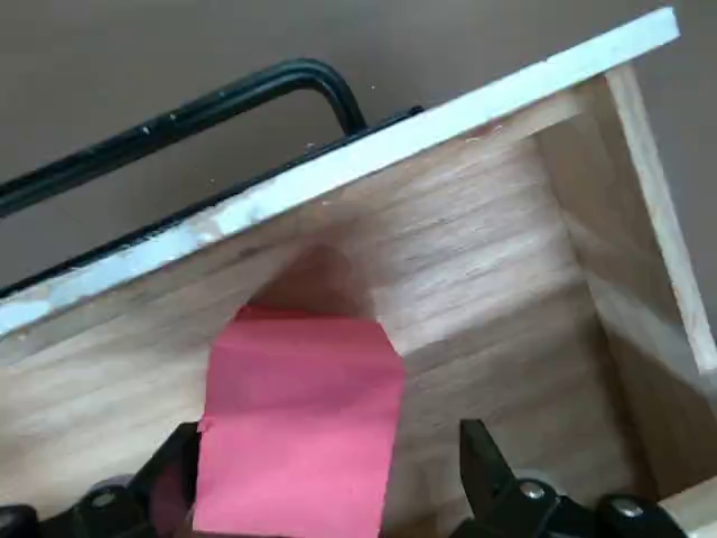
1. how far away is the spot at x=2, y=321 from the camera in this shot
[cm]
approx. 11.1 cm
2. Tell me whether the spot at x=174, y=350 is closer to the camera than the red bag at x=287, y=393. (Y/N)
N
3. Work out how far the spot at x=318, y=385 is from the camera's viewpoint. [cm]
approx. 13.2 cm
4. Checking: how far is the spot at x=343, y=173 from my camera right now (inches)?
approx. 4.4 in
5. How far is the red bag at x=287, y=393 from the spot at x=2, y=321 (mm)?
approx. 77 mm
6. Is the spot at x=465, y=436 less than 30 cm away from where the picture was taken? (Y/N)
Y
